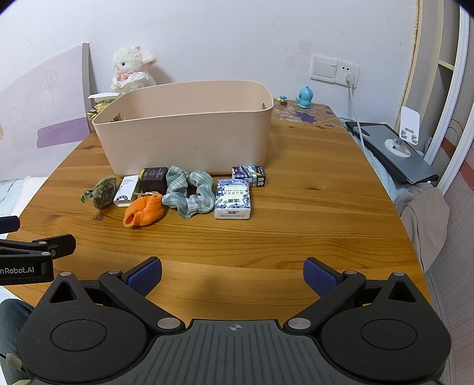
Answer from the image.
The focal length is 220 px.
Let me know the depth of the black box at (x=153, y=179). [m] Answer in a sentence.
In camera coordinates, the black box at (x=153, y=179) has a depth of 0.305 m.
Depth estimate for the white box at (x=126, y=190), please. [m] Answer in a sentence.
The distance between the lens and the white box at (x=126, y=190) is 0.313 m.
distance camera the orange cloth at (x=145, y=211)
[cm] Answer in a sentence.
The orange cloth at (x=145, y=211) is at a depth of 27.6 cm.
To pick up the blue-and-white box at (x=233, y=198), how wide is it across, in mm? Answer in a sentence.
A gripper closing on the blue-and-white box at (x=233, y=198) needs an opening of about 46 mm.
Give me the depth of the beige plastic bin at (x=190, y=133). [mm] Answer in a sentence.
The camera is separated from the beige plastic bin at (x=190, y=133) by 285 mm.
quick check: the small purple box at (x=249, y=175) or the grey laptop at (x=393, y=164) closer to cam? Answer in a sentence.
In the comparison between the small purple box at (x=249, y=175) and the grey laptop at (x=393, y=164), the closer to the camera is the small purple box.
